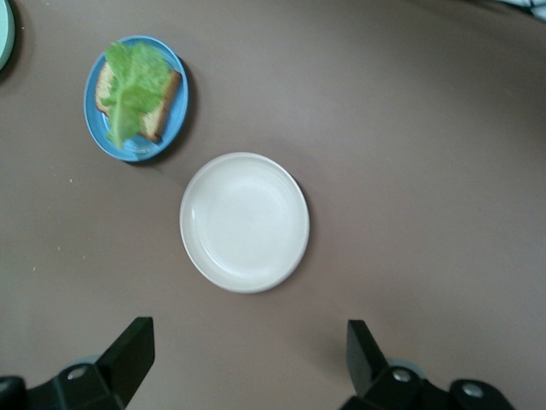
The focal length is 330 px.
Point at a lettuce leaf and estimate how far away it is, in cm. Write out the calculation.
Location: (141, 70)
Edges: (131, 137), (138, 43)
Size in the image = sqrt((138 - 131)^2 + (137 - 43)^2) = 94 px
Physical size: about 14.6 cm
Depth = focal length * physical size / size in the image = 330 * 14.6 / 94 = 51.3 cm
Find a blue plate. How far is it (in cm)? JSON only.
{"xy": [139, 149], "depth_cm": 54.0}
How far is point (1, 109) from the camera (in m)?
0.65
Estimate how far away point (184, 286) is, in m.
0.53
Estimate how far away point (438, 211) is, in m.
0.42
